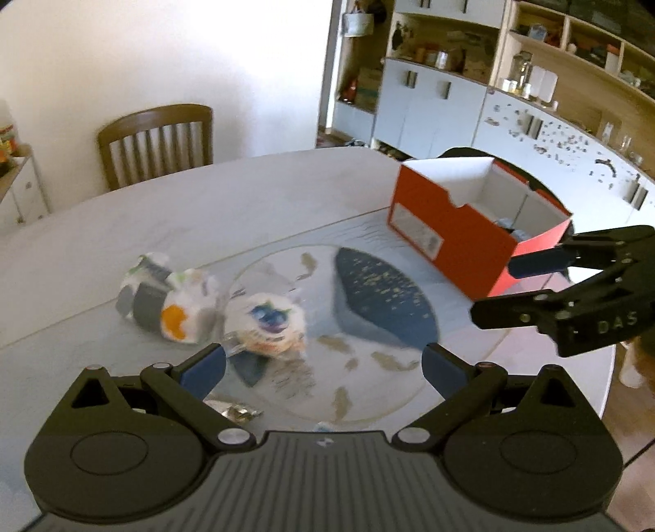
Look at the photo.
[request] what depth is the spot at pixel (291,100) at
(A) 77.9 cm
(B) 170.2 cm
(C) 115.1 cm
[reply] C
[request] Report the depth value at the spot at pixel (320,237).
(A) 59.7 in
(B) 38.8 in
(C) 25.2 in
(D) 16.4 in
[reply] D
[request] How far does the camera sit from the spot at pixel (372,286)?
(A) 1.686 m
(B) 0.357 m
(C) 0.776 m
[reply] B
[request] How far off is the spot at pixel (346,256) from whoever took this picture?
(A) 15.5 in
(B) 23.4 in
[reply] A
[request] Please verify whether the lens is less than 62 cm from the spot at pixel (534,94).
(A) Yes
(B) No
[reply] B
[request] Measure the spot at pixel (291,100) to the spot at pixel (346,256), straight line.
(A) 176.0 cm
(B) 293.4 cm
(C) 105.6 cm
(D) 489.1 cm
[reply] C
